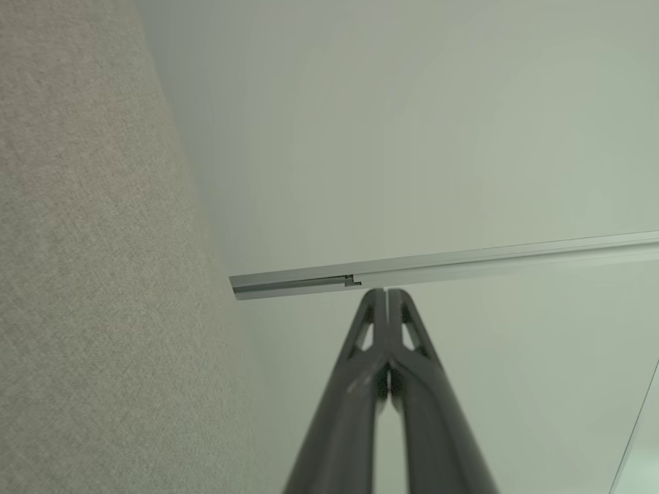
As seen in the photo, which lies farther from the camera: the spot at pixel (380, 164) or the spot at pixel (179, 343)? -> the spot at pixel (380, 164)
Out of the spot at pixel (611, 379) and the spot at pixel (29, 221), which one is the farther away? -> the spot at pixel (611, 379)
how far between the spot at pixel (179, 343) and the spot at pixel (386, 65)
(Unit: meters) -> about 0.502 metres
